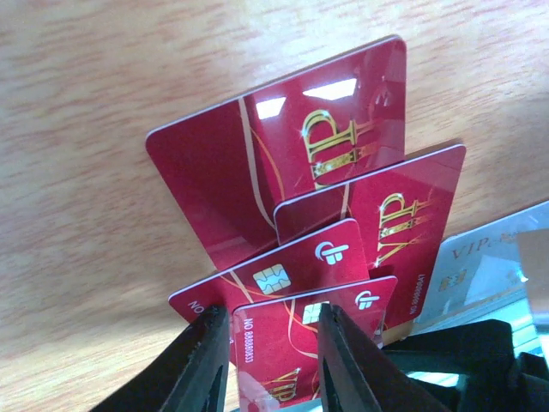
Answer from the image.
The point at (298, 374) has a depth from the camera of 128 millimeters.
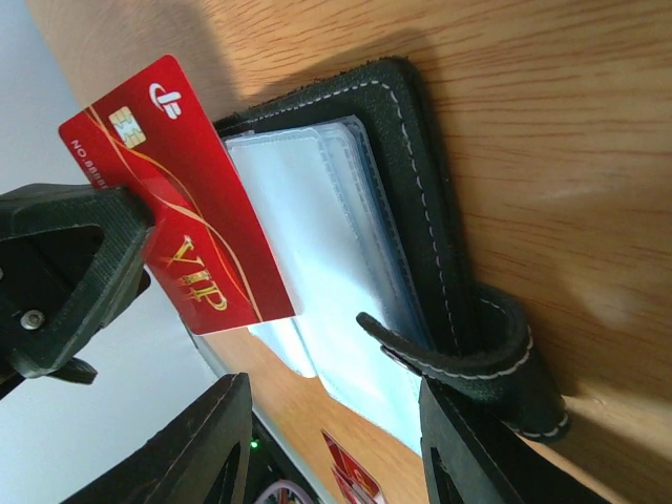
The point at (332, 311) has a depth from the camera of 113 millimeters.
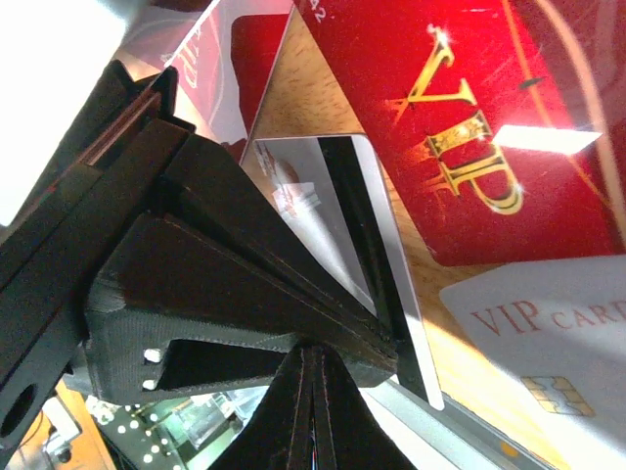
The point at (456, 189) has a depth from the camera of 67 millimeters.
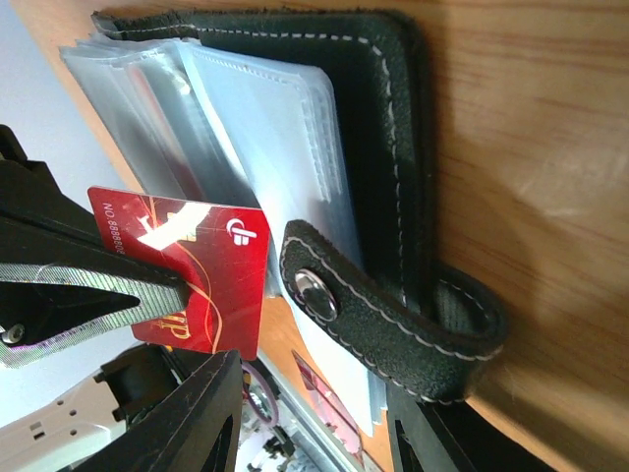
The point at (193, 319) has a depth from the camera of 145 millimeters.
